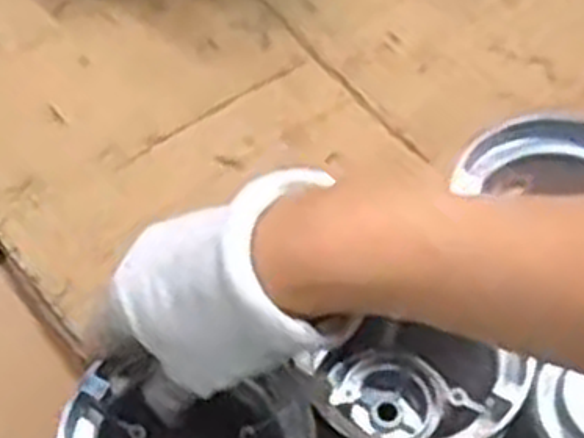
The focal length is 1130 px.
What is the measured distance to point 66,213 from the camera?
0.56 meters

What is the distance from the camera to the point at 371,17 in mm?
645

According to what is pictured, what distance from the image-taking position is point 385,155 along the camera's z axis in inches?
23.35

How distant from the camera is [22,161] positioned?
1.851 feet

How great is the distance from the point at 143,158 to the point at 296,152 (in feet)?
0.26

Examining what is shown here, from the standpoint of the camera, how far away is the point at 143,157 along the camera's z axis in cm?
57.7

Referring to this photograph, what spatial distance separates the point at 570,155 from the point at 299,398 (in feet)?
0.56

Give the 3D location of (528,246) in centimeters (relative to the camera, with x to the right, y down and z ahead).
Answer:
(6.8, 0.8, 33.6)

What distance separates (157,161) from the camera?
0.58 metres

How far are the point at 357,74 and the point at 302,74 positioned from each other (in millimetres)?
31

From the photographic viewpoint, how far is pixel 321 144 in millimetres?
589

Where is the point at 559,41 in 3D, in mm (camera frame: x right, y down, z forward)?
(148, -99, 642)

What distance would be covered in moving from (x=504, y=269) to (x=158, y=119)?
0.953 feet

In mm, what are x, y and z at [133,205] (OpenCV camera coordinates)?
(-79, -7, 561)

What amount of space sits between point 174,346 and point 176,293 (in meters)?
0.02

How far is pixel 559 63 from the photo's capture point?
2.074 feet

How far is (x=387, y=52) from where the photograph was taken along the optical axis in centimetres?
63.4

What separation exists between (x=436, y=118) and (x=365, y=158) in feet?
0.17

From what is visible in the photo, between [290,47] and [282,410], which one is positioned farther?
[290,47]
